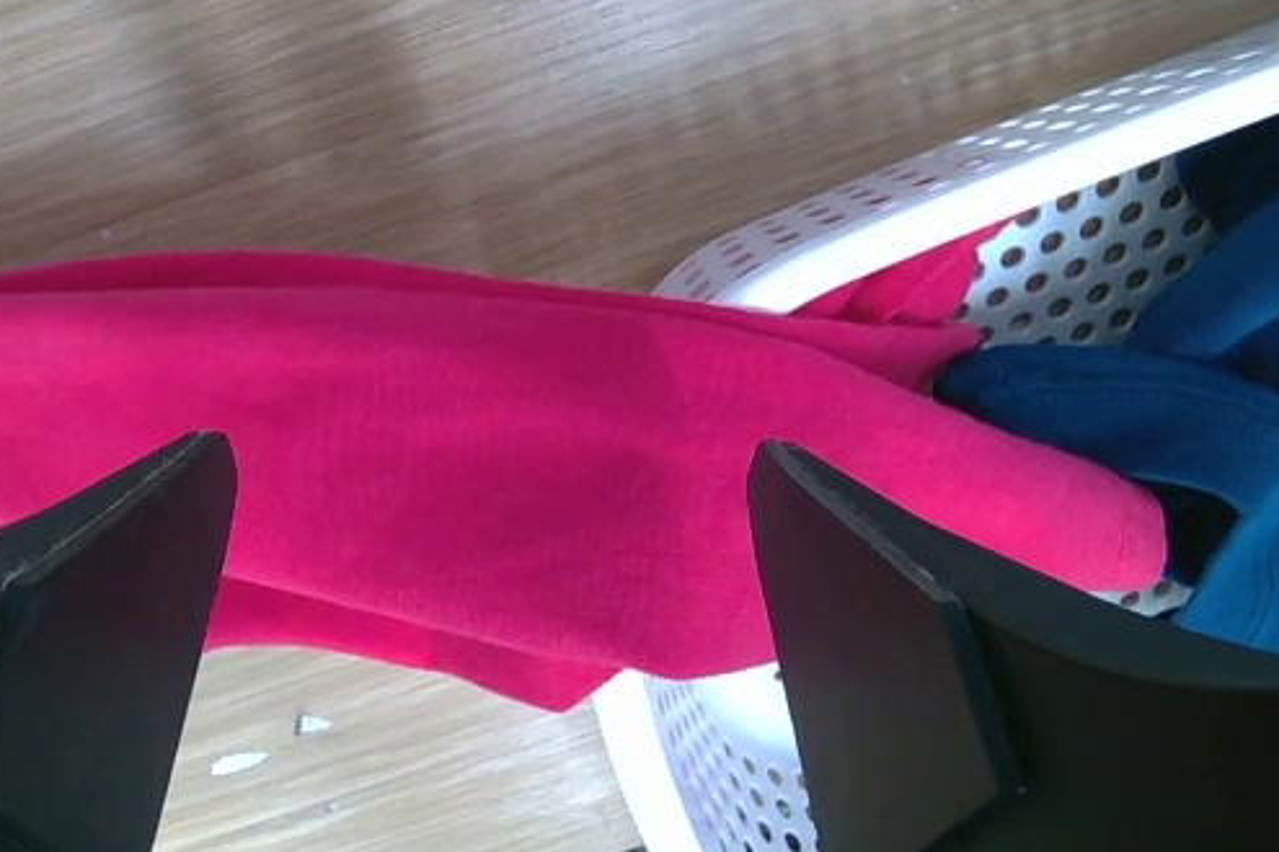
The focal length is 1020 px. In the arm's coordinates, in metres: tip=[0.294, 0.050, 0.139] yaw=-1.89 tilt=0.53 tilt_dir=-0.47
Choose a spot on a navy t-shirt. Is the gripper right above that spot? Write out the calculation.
Navy t-shirt: at (1120, 424)
Where the gripper would land: (469, 368)
Offset right in the picture ≈ 0.158 m
Offset up in the picture ≈ -0.032 m
Picture right, in the arm's axes = (cos(yaw), sin(yaw)) = (cos(-1.89), sin(-1.89)) = (-0.314, -0.949)
Picture up, in the arm's axes = (-sin(yaw), cos(yaw)) = (0.949, -0.314)
Move = offset right × picture right + offset up × picture up = 0.158 × (-0.314, -0.949) + (-0.032) × (0.949, -0.314) = (-0.080, -0.140) m
Goal = tip + move = (0.294, 0.050) + (-0.080, -0.140) = (0.214, -0.090) m
Length of the move = √((-0.080)² + (-0.140)²) = 0.161 m
Lined up (within 0.02 m)? 0.161 ≥ 0.02, so no
